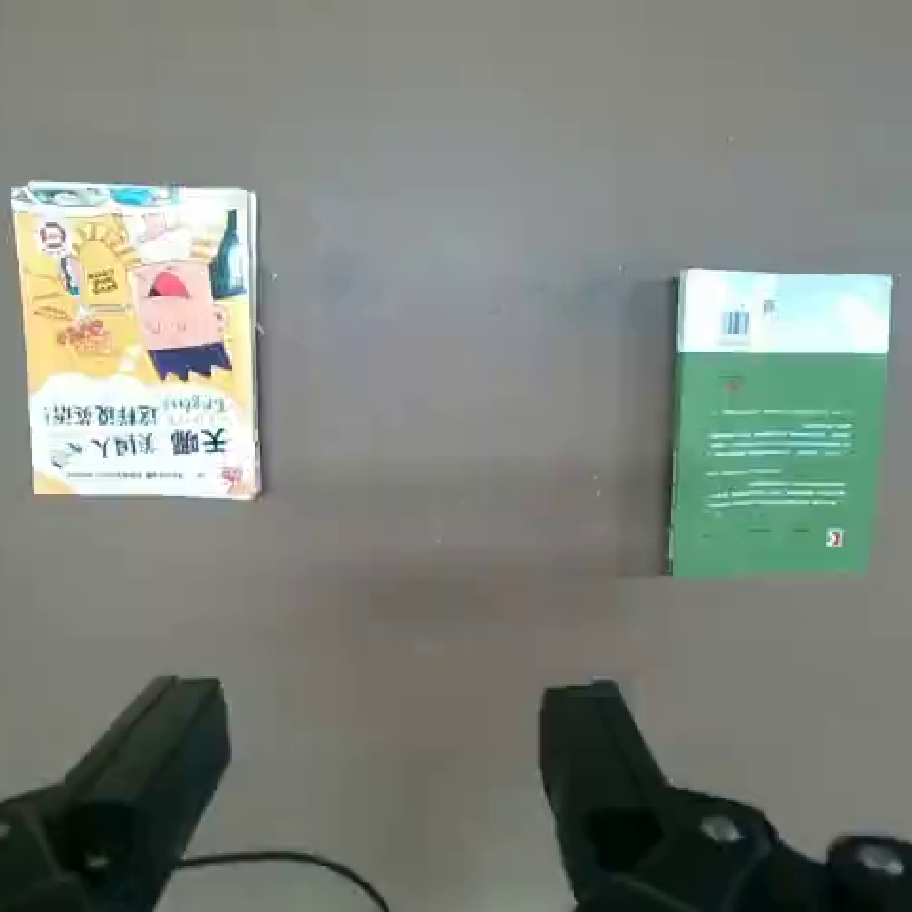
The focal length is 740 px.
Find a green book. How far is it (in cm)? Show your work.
Position in the image: (781, 352)
Endpoints: (774, 572), (786, 274)
Size in the image = sqrt((786 - 774)**2 + (572 - 274)**2) = 298 px
True size ~ 23.6 cm
Depth = focal length * true size / size in the image = 740 * 23.6 / 298 = 58.6 cm
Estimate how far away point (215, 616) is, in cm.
61.7
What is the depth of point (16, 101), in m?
0.555
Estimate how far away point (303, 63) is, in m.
0.552
